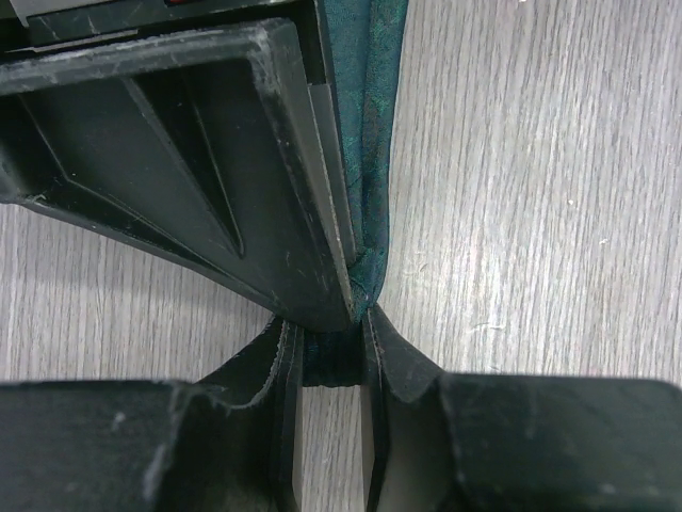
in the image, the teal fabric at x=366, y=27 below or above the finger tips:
above
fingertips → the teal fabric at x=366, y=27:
0.100 meters
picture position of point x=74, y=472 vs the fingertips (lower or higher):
lower
